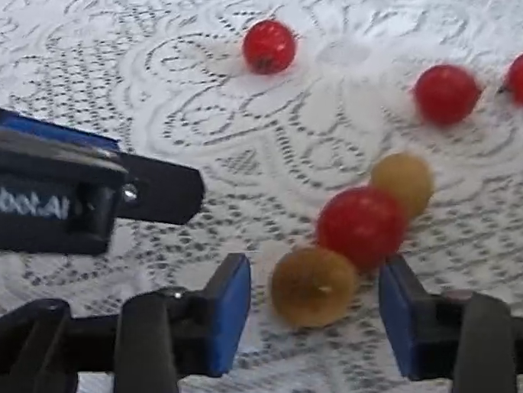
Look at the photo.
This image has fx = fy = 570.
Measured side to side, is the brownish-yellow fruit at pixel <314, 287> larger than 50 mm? no
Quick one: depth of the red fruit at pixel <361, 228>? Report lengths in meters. 0.192 m
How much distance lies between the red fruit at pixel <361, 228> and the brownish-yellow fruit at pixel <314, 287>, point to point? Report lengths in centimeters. 2.7 cm
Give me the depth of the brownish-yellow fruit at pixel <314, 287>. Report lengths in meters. 0.177 m
